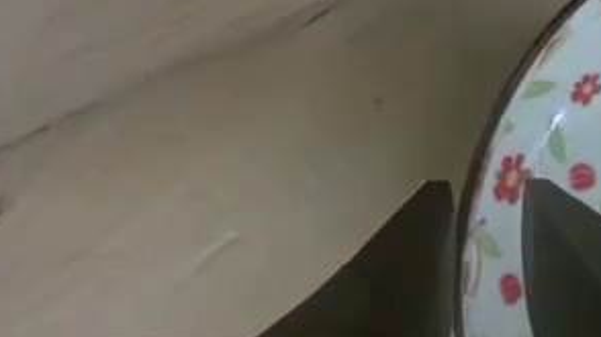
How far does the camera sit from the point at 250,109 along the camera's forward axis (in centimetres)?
15.2

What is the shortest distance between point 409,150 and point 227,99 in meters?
0.046

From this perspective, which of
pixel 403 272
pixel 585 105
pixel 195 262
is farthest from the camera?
pixel 195 262

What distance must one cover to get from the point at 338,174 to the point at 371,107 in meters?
0.018

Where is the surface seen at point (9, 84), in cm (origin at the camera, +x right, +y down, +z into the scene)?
(-3.9, -1.2, 10.0)

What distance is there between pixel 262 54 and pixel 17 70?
0.197 ft

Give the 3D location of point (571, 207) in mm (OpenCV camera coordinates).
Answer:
(38, 6, 89)

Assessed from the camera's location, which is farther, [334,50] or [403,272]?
[334,50]

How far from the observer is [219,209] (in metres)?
0.156

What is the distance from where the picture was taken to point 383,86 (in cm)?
15.8

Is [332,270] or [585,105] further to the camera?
[332,270]

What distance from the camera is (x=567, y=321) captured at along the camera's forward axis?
79 mm

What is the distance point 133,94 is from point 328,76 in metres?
0.042

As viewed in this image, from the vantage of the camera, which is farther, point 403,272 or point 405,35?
point 405,35

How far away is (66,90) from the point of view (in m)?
0.102

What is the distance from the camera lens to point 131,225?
153mm

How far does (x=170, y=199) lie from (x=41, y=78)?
0.057 metres

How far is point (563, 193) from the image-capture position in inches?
3.71

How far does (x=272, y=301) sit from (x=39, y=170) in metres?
0.058

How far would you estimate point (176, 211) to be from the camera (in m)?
0.154

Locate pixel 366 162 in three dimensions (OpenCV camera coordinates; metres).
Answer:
(0.017, -0.002, 0.162)

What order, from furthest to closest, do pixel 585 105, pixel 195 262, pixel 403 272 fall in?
pixel 195 262 → pixel 585 105 → pixel 403 272

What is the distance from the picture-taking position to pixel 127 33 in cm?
10.1
